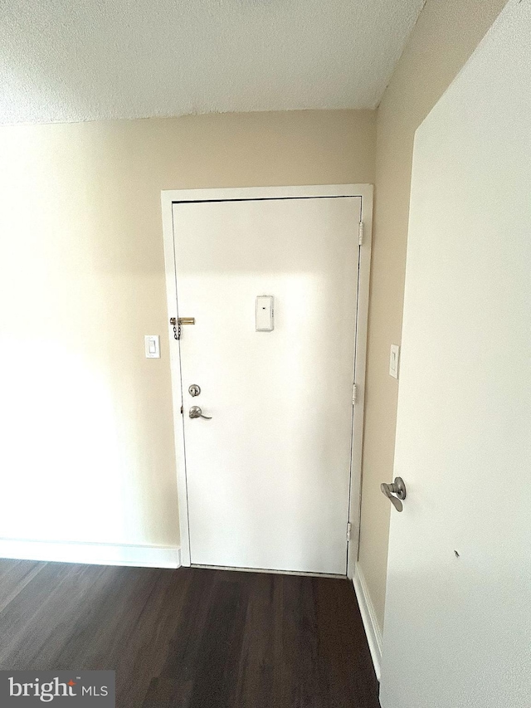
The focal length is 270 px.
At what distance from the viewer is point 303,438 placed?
1385 mm

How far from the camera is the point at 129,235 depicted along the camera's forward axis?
4.35 ft

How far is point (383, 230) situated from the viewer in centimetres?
112

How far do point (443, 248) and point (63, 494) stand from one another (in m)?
2.13

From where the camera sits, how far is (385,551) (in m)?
1.09

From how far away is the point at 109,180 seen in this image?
130 cm

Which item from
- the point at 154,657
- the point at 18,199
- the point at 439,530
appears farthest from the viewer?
the point at 18,199

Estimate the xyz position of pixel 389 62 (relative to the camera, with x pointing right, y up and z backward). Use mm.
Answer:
(458, 1075, -985)

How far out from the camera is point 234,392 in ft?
4.55

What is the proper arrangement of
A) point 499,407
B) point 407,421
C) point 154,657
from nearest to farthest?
point 499,407
point 407,421
point 154,657

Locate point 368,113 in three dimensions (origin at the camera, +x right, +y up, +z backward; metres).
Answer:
(0.46, 1.07, -1.19)

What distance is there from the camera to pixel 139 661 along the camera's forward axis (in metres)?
1.11

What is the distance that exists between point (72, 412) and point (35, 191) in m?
1.14

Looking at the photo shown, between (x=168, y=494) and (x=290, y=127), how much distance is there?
196 cm

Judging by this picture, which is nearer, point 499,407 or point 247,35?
point 499,407

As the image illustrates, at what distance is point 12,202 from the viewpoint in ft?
4.39

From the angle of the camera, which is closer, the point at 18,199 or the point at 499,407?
the point at 499,407

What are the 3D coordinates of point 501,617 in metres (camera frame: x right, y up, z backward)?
(0.39, -0.44, -0.44)

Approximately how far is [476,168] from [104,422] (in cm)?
177

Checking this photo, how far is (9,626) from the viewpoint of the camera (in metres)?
1.26

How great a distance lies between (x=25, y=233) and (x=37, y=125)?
51cm

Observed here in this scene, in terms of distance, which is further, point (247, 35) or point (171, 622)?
point (171, 622)

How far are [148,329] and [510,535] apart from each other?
1.45 meters
